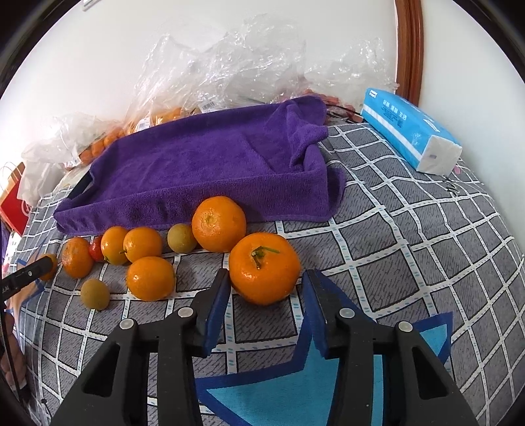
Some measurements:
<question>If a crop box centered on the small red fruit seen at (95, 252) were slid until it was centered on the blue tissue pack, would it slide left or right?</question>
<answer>Right.</answer>
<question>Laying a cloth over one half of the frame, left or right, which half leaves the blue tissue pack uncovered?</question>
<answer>Left.</answer>
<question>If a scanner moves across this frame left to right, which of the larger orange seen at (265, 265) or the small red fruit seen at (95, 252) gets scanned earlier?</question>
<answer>The small red fruit.</answer>
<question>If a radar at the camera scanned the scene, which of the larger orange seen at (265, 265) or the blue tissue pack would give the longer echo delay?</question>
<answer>The blue tissue pack.</answer>
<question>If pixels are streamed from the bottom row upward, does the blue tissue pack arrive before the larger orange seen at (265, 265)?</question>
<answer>No.</answer>
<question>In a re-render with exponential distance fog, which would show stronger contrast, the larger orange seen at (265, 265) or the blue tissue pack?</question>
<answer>The larger orange.</answer>
